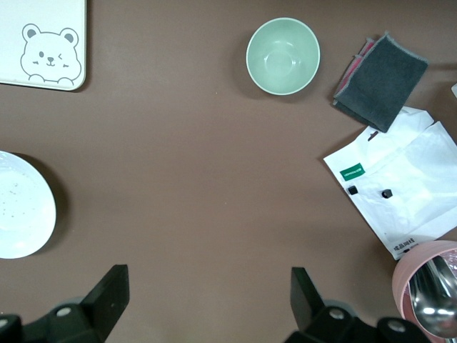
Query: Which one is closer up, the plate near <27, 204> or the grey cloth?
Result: The grey cloth.
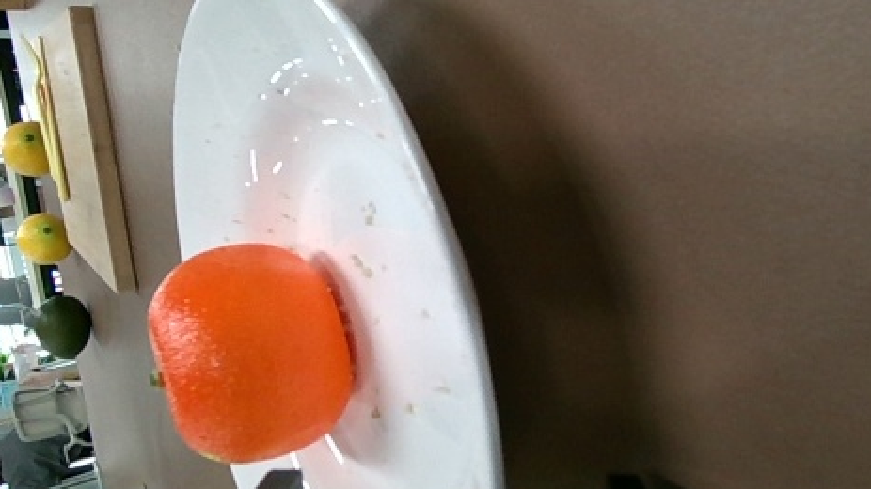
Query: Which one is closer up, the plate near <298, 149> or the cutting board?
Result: The plate.
